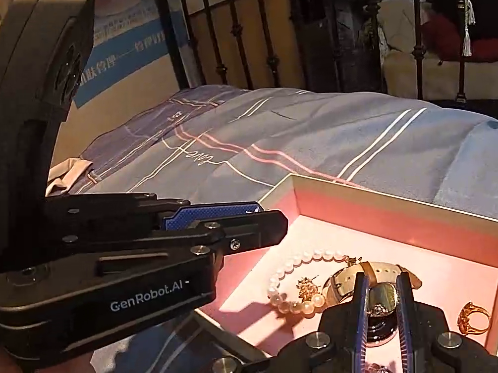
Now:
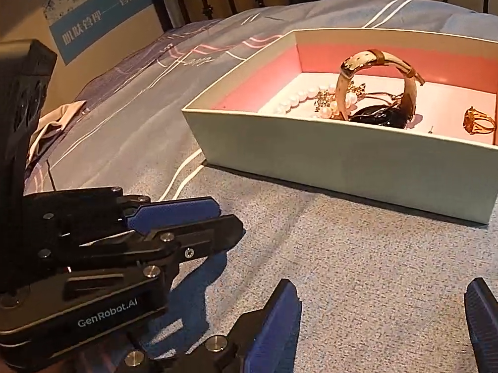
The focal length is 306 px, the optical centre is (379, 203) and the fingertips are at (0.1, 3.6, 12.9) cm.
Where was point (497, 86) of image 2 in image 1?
out of view
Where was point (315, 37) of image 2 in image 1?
[313, 184]
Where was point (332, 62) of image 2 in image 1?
[329, 212]
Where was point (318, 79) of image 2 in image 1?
[315, 234]
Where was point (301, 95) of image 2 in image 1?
[295, 259]
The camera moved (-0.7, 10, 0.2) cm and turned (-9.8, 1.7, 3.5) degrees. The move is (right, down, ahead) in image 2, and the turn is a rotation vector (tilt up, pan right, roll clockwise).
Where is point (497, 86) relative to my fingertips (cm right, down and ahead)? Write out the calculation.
Match in image 1: out of view, so can't triangulate
Depth by eye ≈ 23.0 cm
Right of the camera ≈ 9.9 cm
Down from the camera ≈ -9.8 cm
From the fingertips = (right, down, depth) - fingertips = (9.9, -9.8, 23.0) - (0.1, 3.6, 12.9) = (9.8, -13.4, 10.1) cm
Would closing now pinch that exact spot? no
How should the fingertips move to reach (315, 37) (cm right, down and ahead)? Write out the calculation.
Match in image 1: (313, 184)
Lens distortion: too large to triangulate
Depth by eye ≈ 25.2 cm
Right of the camera ≈ -5.9 cm
Down from the camera ≈ -15.6 cm
From the fingertips = (right, down, depth) - fingertips = (-5.9, -15.6, 25.2) - (0.1, 3.6, 12.9) = (-6.0, -19.2, 12.3) cm
Would closing now pinch that exact spot? no
